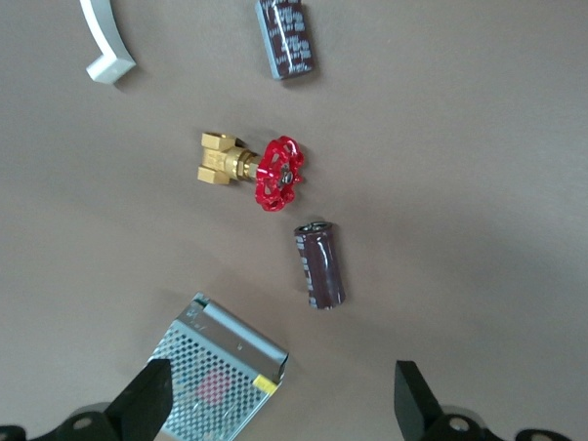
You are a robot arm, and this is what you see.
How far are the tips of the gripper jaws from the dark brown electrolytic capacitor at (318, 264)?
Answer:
12.7 cm
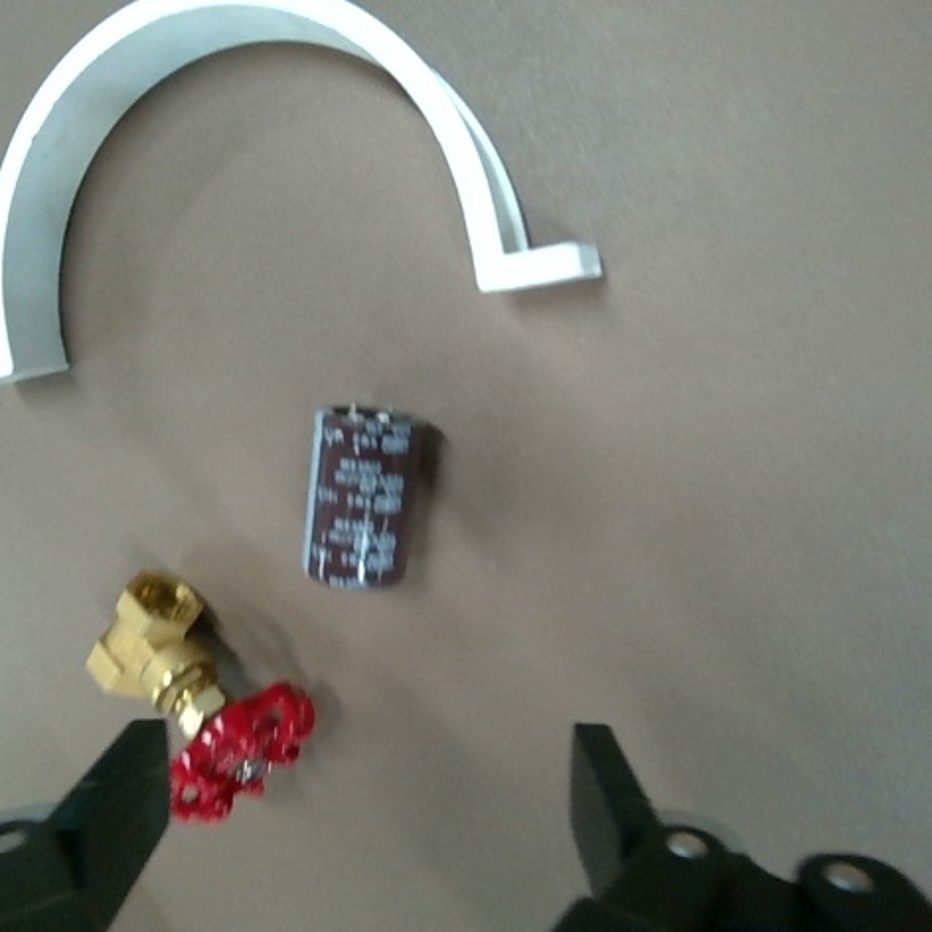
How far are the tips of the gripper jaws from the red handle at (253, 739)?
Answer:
6.0 cm
